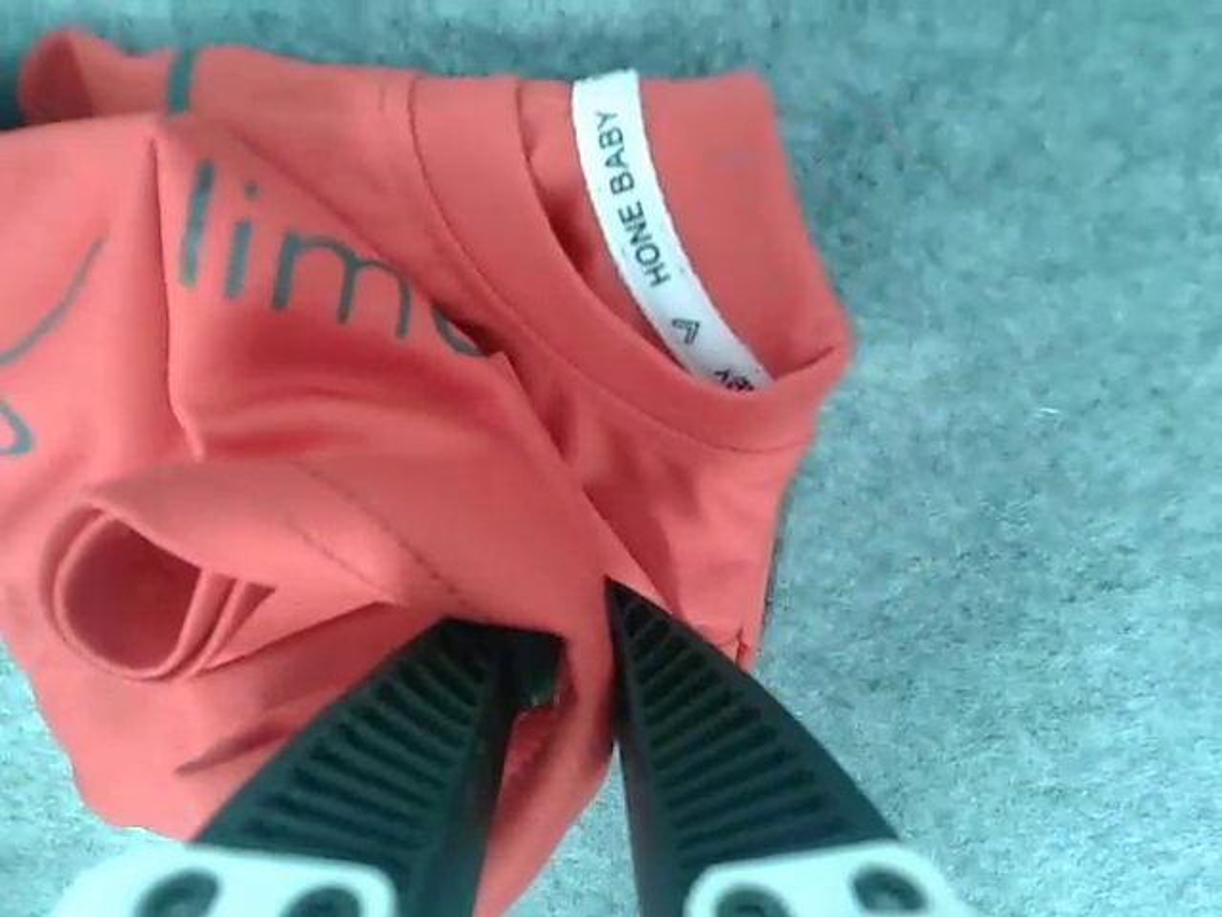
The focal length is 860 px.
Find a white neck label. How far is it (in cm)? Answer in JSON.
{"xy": [652, 224], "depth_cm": 12.9}
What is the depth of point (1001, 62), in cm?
14.4
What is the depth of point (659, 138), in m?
0.12
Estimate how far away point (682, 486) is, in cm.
15.4
